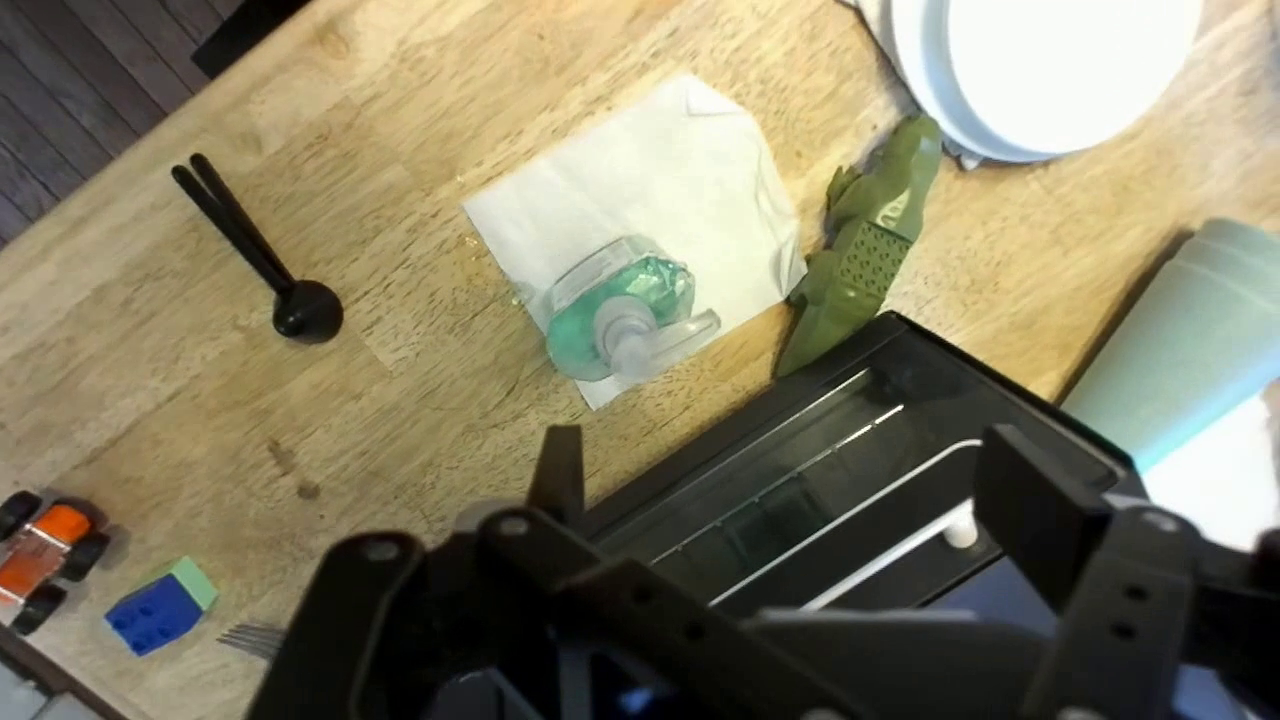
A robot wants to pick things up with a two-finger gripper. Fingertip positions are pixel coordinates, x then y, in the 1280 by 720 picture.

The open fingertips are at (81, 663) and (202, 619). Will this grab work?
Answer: No

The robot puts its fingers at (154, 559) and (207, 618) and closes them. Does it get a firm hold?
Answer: Yes

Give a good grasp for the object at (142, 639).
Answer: [[147, 548], [204, 633]]

